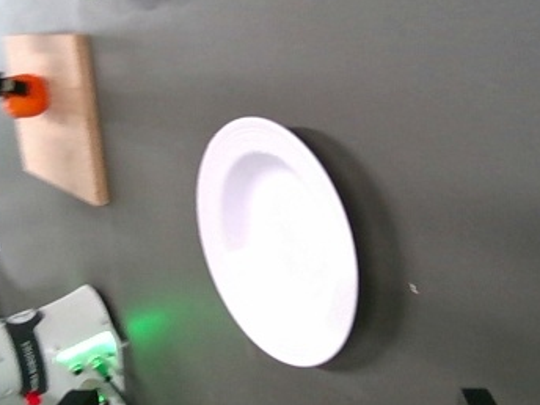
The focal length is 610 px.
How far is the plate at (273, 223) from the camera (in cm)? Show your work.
Actual size ≈ 21.8 cm
Edges: (236, 119), (318, 365)
Size in the image = sqrt((318 - 236)^2 + (365 - 119)^2) = 259 px
Distance from the camera = focal length * actual size / size in the image = 610 * 21.8 / 259 = 51.3 cm
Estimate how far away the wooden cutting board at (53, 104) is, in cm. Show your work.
Actual size ≈ 24.0 cm
Edges: (45, 35), (65, 191)
Size in the image = sqrt((65 - 45)^2 + (191 - 35)^2) = 157 px
Distance from the camera = focal length * actual size / size in the image = 610 * 24.0 / 157 = 93.2 cm
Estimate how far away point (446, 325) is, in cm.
43.3
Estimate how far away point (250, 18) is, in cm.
53.0
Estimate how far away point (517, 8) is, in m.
0.343
